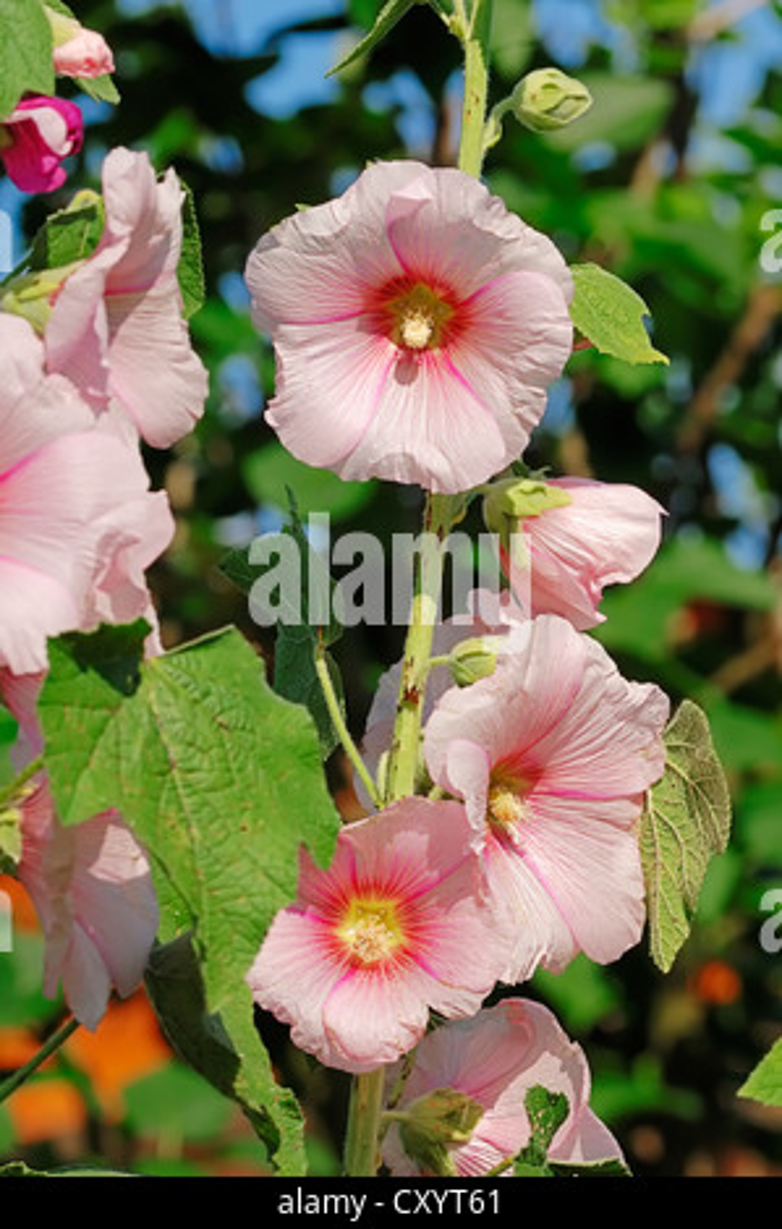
approx. length of the pink hollyhock flower seen at column 555, row 791 (cm) ... 10.3
max dimension of the green leaf seen at column 197, row 806 (cm) ... 15.2
